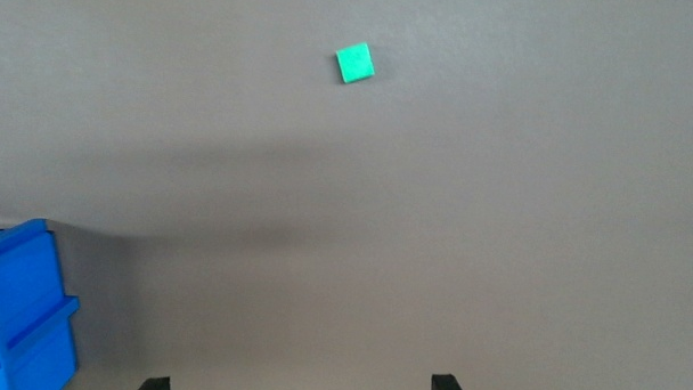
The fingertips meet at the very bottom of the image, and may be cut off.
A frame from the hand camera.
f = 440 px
Counting only the direction the gripper points, the green cube at column 355, row 58 is ahead of the jaw tips by 35.3 cm.
